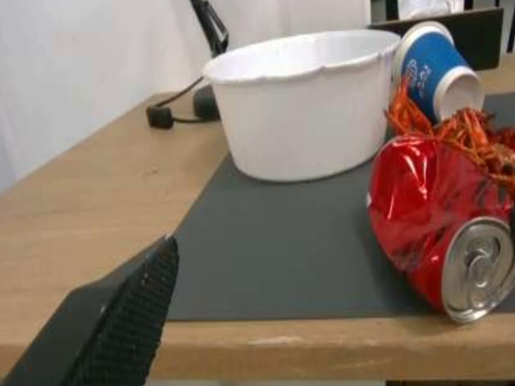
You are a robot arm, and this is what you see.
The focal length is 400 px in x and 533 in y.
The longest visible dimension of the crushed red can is 126 millimetres.
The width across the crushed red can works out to 77 millimetres.
